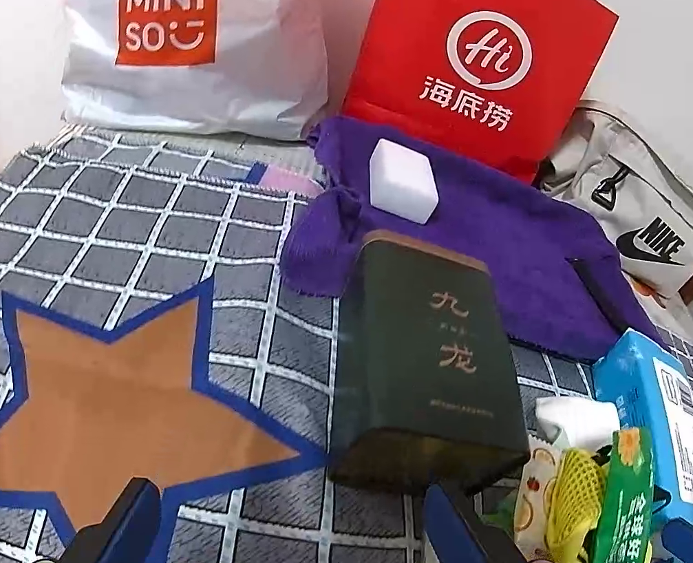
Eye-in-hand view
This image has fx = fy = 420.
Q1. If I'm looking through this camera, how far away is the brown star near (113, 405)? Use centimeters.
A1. About 17.1 cm.

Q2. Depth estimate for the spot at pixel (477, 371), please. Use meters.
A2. About 0.177 m.

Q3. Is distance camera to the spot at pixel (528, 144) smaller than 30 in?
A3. Yes.

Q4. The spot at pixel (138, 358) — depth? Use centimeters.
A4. About 19.3 cm.

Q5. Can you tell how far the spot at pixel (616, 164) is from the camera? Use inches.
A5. About 17.0 in.

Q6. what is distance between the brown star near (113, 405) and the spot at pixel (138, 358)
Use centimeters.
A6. About 2.9 cm.

